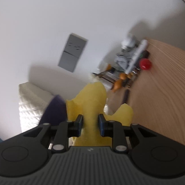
In camera coordinates, the point at (132, 108) has a depth of 258 millimetres.
From the camera's viewpoint, the farther of the point at (163, 71) and the table @ (170, 92) is the point at (163, 71).
Relative to the camera, the point at (163, 164) sits at a depth of 38 millimetres.
Of the point at (31, 17) and the point at (10, 88), nearest the camera position is the point at (31, 17).
The segment joining the point at (123, 132) and the table @ (170, 92) has a length of 138 millimetres.
Ranking the point at (123, 132) and the point at (15, 124) by depth, the farther comes out as the point at (15, 124).
In the real scene, the point at (132, 108) and the point at (15, 124) are separated by 1188 millimetres, point to point.
